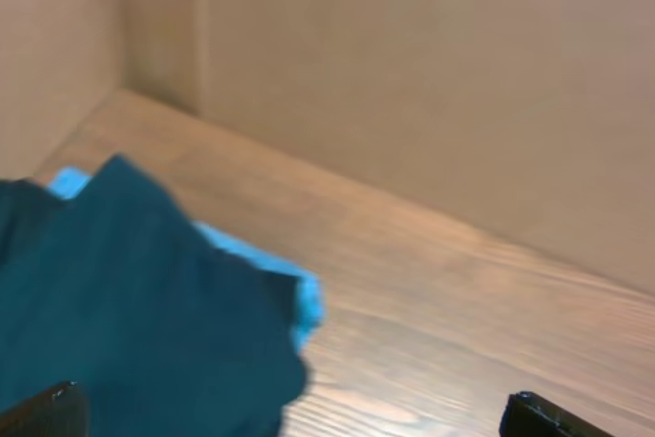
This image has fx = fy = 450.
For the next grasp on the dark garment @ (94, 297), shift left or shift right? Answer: Left.
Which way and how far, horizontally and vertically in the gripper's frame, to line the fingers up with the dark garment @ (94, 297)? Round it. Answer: Left: 14 cm, then down: 10 cm.
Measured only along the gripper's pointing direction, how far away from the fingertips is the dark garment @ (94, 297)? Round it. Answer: 20 cm.
